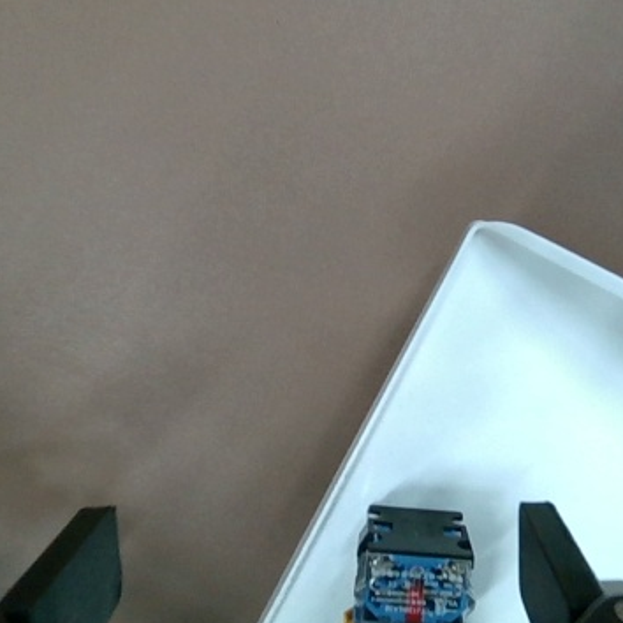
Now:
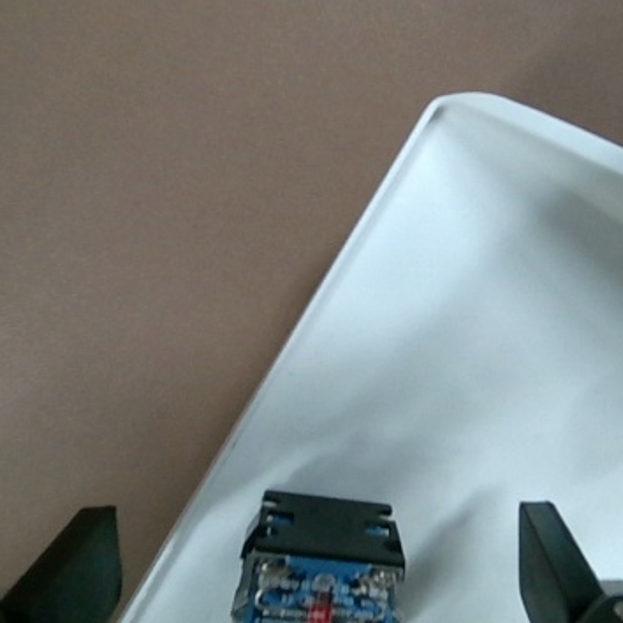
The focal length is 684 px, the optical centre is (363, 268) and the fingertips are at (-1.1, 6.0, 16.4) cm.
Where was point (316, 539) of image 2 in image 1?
[409, 541]
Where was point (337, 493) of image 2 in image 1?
[421, 505]
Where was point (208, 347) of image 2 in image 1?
[312, 384]
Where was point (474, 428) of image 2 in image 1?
[520, 454]
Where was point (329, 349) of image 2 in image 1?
[410, 403]
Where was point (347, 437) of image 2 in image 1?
[427, 464]
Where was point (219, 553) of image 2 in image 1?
[340, 549]
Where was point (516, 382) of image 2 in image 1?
[549, 419]
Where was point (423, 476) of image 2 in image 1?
[484, 490]
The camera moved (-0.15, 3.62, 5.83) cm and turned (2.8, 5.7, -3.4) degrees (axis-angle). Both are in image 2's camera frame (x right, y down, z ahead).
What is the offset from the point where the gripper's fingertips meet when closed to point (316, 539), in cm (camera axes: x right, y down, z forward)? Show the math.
Match in image 1: (409, 541)
Lens distortion: small
Without the rotation = (409, 541) rotated by (-2.8, -5.7, 3.4) degrees = (324, 581)
Parallax in y = 581 − 539 = 42 px
Pixels from centre = 581 − 268 = 313 px
Depth = (focal length × move down − pixels from centre × move ahead) / parallax = (684 × 3.62 − 313 × 5.83) / 42 = (2476.08 − 1824.79) / 42 = 651.29 / 42 = 15.5 cm
Right of the camera = (x − centre x) × depth / focal length = (316 − 363) × 15.5 / 684 = -1.1 cm
Down from the camera = (y − centre y) × depth / focal length = (539 − 268) × 15.5 / 684 = 6.1 cm
Offset = (right, down, depth) − fingertips = (-1.1, 6.1, 15.5) − (-1.1, 6.0, 16.4) = (0.0, 0.1, -0.9) cm
Would the fingertips close on that exact spot? yes
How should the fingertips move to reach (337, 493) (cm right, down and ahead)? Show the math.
Match in image 1: (421, 505)
Lens distortion: small
Without the rotation = (421, 505) rotated by (-2.8, -5.7, 3.4) degrees = (338, 544)
Parallax in y = 544 − 493 = 51 px
Pixels from centre = 544 − 268 = 276 px
Depth = (focal length × move down − pixels from centre × move ahead) / parallax = (684 × 3.62 − 276 × 5.83) / 51 = (2476.08 − 1609.08) / 51 = 867 / 51 = 17.0 cm
Right of the camera = (x − centre x) × depth / focal length = (337 − 363) × 17.0 / 684 = -0.6 cm
Down from the camera = (y − centre y) × depth / focal length = (493 − 268) × 17.0 / 684 = 5.6 cm
Offset = (right, down, depth) − fingertips = (-0.6, 5.6, 17.0) − (-1.1, 6.0, 16.4) = (0.5, -0.4, 0.6) cm
Would the fingertips close on that exact spot? maybe
